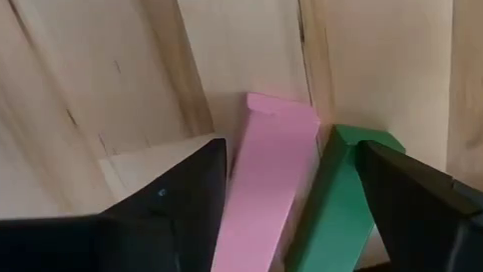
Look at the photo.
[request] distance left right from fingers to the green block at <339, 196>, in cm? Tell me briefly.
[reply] 1.4 cm right, more or less.
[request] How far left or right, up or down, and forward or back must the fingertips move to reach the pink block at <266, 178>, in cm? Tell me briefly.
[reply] Should be 1.2 cm left, 0.7 cm down and 0.5 cm back.
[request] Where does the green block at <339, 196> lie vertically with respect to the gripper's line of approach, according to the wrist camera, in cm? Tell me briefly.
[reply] A correction of 1.8 cm down.
